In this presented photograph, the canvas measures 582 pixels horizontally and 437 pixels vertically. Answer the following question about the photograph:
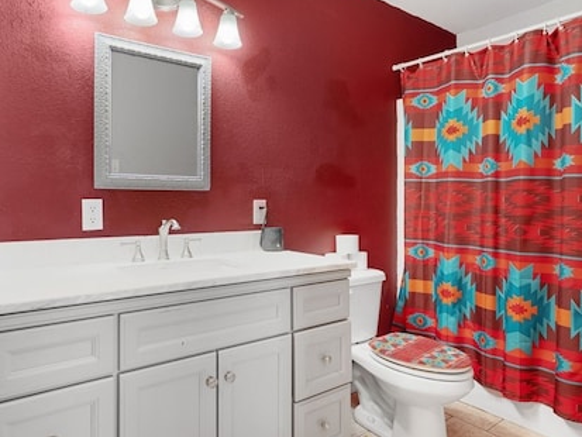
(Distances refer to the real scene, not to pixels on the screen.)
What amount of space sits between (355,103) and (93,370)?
2.02 metres

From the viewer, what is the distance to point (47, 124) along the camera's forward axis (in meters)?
1.49

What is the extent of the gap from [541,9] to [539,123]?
1072mm

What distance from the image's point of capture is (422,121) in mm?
2682

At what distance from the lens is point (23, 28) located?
4.69 feet

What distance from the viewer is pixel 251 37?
207 centimetres

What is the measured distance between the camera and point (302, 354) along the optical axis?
1.62 metres

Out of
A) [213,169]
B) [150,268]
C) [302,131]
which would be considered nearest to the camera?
[150,268]

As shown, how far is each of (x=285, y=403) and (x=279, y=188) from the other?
1031mm

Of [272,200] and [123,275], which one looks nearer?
[123,275]

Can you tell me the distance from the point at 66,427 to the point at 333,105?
1976 mm

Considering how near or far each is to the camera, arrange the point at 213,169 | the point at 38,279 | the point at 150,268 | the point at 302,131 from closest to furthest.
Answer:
the point at 38,279
the point at 150,268
the point at 213,169
the point at 302,131

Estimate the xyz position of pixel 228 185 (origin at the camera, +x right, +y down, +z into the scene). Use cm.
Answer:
(-30, -16, 202)

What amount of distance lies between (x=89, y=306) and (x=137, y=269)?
44cm

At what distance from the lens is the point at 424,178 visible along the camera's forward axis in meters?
2.68

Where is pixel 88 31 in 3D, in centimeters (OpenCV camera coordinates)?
(-78, -72, 157)

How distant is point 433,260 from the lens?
2647mm

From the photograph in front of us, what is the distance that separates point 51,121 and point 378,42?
6.51 feet

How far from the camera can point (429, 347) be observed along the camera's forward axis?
7.09ft

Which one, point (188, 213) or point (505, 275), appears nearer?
point (188, 213)

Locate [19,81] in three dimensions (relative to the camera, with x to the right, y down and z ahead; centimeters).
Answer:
(-96, -48, 143)

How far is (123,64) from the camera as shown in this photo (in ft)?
5.44

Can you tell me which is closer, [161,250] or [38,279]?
[38,279]
